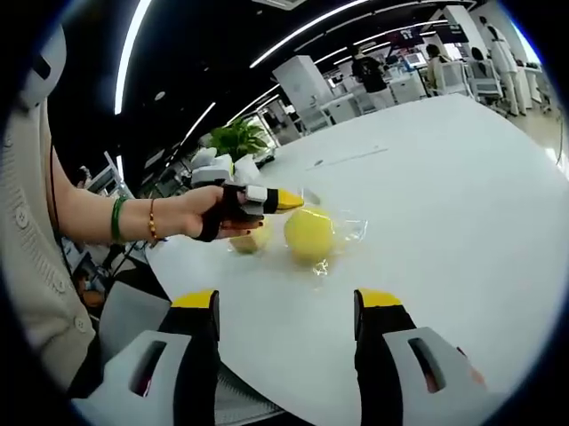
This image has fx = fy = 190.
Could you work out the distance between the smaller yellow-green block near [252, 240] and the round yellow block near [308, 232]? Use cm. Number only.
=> 15.9
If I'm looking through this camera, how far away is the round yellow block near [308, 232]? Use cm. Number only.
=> 26.2
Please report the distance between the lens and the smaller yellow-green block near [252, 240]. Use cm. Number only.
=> 38.0
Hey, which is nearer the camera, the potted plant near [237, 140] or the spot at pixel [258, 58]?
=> potted plant near [237, 140]
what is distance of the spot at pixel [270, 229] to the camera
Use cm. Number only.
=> 42.2
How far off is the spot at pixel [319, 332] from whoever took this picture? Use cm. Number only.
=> 17.8
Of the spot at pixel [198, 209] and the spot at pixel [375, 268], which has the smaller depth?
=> spot at pixel [375, 268]
